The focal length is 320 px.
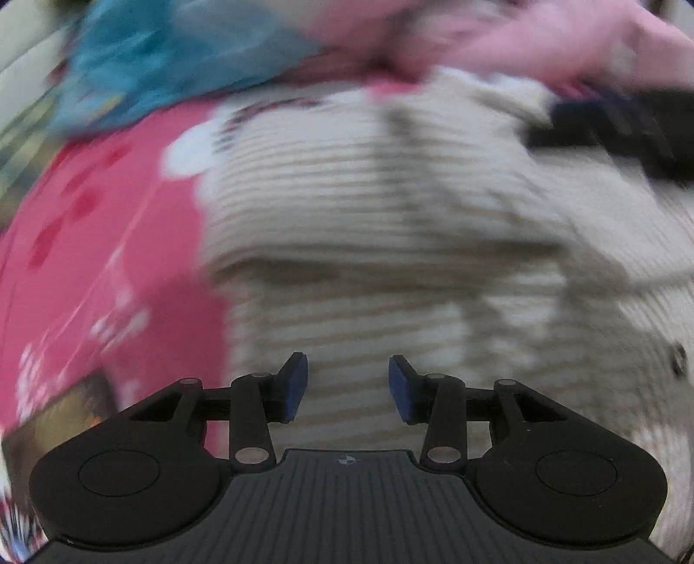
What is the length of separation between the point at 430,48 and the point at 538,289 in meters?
0.325

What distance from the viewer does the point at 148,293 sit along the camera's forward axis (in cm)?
20.1

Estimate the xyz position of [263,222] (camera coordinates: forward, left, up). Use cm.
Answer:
(20.8, 5.6, 4.2)

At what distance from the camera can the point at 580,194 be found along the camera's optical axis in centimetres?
19.9

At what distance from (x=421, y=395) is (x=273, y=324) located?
98mm

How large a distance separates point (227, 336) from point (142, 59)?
14.47 inches

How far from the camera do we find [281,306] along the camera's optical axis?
0.179 meters

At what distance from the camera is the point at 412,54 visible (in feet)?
1.036

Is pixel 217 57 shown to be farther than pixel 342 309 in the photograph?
Yes

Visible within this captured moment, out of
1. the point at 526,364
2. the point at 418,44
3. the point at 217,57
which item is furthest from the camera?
the point at 418,44

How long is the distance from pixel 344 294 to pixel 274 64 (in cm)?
28.4

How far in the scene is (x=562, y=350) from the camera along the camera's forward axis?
0.153 m

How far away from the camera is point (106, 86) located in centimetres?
27.8

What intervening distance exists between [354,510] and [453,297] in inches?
5.82

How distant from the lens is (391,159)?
0.769ft

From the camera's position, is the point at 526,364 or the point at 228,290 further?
the point at 228,290

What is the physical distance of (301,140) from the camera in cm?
25.6

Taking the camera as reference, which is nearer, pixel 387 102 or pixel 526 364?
pixel 526 364

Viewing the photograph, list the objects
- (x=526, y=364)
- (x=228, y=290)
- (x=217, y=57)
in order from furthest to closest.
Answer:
(x=217, y=57) → (x=228, y=290) → (x=526, y=364)

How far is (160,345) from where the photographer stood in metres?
0.178

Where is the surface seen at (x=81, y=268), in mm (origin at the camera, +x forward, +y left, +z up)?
(218, 237, 16)

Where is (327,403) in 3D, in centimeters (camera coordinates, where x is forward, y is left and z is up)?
(14.9, 1.0, -5.6)
